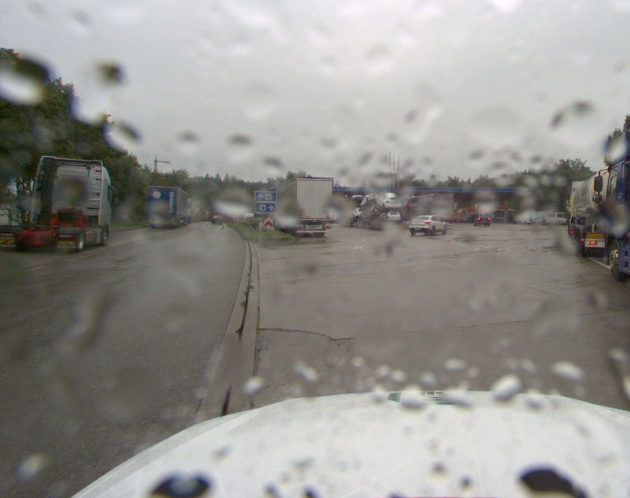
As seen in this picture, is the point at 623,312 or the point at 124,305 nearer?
the point at 623,312

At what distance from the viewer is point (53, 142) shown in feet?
87.7

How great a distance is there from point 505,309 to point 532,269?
5859mm

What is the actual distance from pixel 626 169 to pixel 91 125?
34309 millimetres

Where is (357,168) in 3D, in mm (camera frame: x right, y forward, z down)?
(3085, 32013, -5439)

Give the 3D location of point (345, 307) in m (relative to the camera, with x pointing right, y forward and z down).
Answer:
(0.56, 7.87, 0.94)

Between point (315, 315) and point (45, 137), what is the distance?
25005mm

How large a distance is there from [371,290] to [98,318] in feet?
14.5

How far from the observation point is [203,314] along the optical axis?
7745 millimetres

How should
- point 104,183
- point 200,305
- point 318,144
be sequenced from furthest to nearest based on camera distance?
point 318,144 > point 104,183 > point 200,305

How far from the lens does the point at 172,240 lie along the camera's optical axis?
49.9 meters

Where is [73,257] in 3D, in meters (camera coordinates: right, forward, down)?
(-8.89, 20.55, 0.24)

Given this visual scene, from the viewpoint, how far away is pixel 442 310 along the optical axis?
23.7ft

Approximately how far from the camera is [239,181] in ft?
113

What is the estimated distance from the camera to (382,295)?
8.77m

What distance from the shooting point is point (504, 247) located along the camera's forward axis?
20079mm

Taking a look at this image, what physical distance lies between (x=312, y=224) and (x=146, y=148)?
78.3ft

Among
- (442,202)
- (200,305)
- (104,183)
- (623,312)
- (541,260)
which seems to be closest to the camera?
(623,312)

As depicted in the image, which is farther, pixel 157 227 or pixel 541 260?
pixel 157 227

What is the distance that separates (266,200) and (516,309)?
94.8ft

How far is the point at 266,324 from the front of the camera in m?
6.97

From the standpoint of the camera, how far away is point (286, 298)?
28.8 ft

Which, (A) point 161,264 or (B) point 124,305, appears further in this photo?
(A) point 161,264
